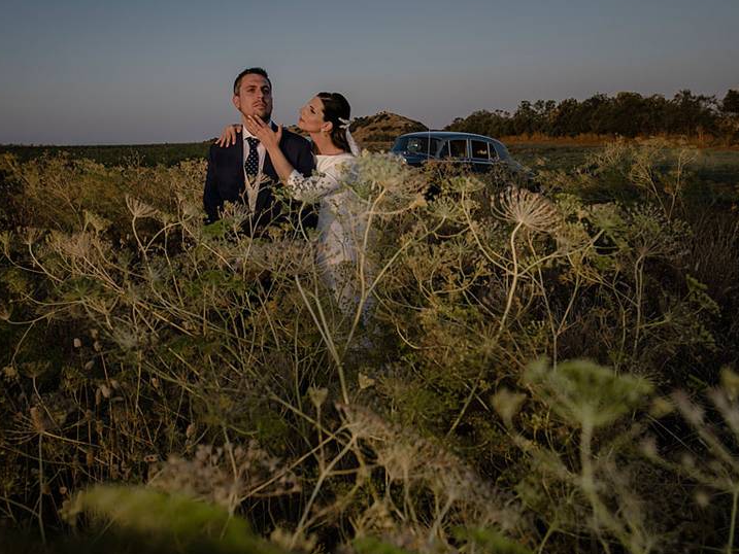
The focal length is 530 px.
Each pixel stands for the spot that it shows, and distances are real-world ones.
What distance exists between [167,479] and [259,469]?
0.58 m

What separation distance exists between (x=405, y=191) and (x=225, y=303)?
1.13 m

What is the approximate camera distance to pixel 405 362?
2991mm

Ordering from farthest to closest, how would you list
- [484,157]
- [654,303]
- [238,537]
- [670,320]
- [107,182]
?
[484,157]
[107,182]
[654,303]
[670,320]
[238,537]

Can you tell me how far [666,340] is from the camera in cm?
277

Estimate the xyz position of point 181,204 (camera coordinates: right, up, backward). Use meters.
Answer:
(-1.01, 0.40, -2.97)

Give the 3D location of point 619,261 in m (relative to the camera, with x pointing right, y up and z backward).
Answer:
(1.59, 0.10, -3.24)

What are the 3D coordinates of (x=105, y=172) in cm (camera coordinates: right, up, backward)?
(-433, 174, -916)

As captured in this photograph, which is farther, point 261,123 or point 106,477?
point 261,123

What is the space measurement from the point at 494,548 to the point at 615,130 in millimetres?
50873

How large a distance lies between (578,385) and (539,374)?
5.3 inches

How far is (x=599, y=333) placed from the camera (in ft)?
11.0

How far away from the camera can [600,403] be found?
150 cm

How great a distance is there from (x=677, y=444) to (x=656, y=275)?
119 inches

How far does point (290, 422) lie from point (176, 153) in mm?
34121

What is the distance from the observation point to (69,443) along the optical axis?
9.75 ft

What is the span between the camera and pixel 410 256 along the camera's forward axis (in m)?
2.77

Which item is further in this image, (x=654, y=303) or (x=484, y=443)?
(x=654, y=303)

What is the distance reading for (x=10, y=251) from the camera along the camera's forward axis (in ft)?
19.3

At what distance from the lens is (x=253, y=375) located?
2312 mm

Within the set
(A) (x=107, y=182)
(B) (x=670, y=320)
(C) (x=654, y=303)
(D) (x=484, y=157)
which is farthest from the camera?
(D) (x=484, y=157)

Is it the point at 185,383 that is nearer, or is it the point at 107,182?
the point at 185,383

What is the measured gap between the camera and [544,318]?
4.13 meters
